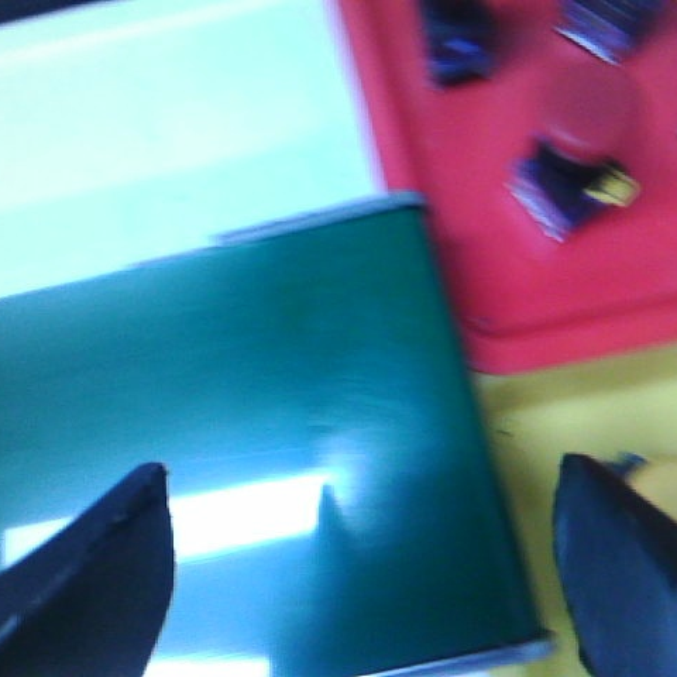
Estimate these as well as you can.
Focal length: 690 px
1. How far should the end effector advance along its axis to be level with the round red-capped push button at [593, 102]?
Around 162 mm forward.
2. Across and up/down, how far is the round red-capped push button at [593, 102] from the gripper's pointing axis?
Move the gripper 78 mm right and 57 mm up.
